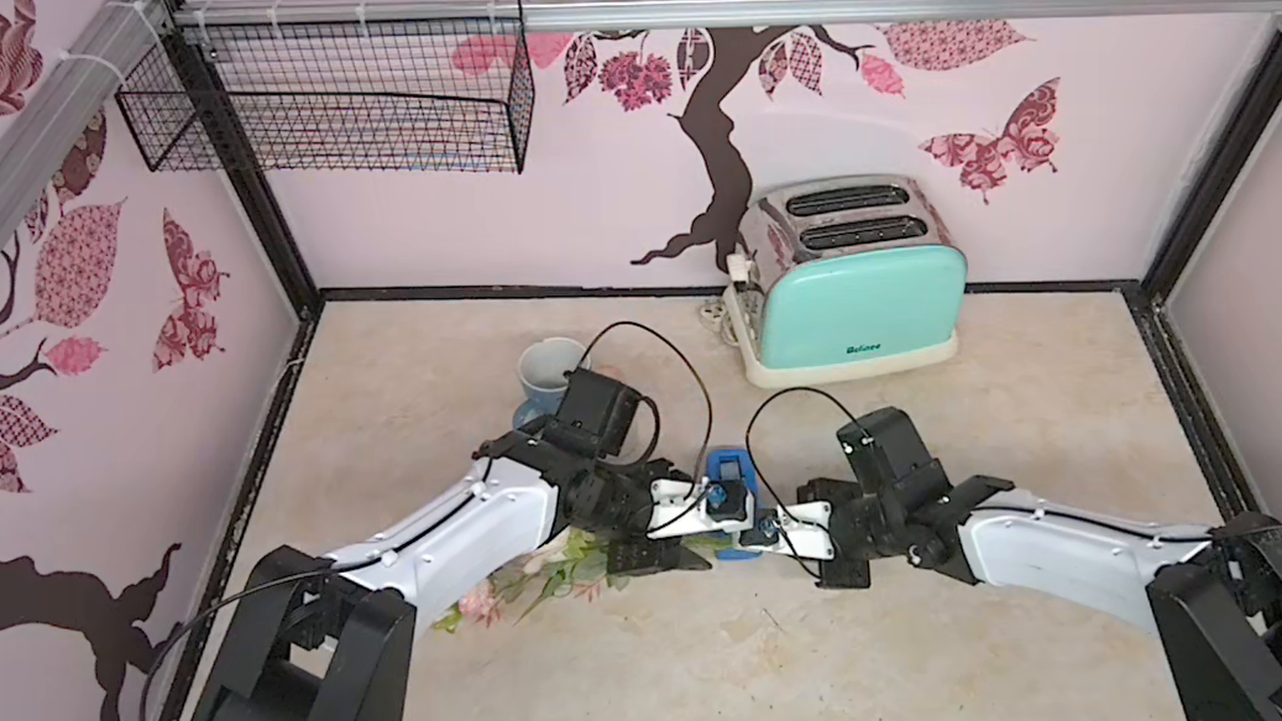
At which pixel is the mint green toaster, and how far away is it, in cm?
(859, 277), 101.0 cm
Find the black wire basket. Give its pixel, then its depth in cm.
(195, 98), 98.0 cm
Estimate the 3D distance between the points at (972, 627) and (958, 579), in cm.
27.6
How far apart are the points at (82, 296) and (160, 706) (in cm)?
42.6
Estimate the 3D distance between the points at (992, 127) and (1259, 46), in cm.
29.5
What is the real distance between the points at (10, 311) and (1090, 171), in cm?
117.0
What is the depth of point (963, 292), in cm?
107.0
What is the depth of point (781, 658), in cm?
90.8
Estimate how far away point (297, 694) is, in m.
0.48
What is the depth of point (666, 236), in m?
1.23
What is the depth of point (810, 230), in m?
1.05
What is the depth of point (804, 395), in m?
0.79
